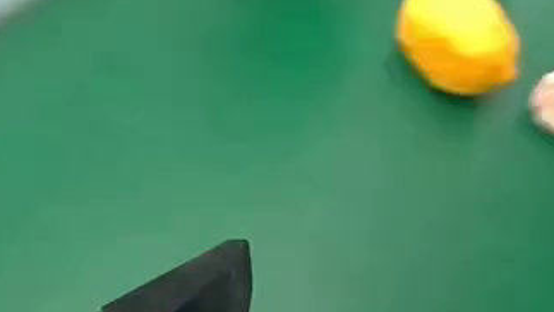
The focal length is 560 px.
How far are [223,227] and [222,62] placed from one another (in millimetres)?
94

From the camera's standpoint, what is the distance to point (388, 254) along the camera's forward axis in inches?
9.64

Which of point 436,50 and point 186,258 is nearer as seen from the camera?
point 186,258

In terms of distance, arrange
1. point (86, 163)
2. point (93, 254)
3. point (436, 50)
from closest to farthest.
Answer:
point (93, 254) < point (86, 163) < point (436, 50)

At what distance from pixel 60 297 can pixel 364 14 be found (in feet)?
0.720

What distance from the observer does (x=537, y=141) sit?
29.1 cm

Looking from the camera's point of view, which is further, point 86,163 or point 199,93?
point 199,93

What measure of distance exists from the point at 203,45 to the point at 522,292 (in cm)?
20.1

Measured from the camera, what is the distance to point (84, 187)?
0.819ft

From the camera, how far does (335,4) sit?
33.1 centimetres

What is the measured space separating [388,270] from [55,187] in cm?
14.5

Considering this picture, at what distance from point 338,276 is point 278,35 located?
0.142 m

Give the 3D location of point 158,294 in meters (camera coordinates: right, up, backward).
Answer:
(-0.017, -0.020, -0.083)

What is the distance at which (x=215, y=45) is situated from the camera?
0.302 metres

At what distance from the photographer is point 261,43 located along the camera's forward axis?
1.005 ft

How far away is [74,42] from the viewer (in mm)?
292

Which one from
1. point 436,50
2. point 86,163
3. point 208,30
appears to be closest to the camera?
point 86,163

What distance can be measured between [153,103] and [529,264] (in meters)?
0.195

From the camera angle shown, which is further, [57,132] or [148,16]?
[148,16]

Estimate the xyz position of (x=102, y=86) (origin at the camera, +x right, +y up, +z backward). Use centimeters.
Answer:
(-8.1, 3.2, -27.9)

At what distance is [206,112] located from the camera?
278mm

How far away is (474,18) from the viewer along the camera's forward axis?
27.4 centimetres

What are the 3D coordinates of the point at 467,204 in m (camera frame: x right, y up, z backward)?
(0.094, -0.024, -0.263)
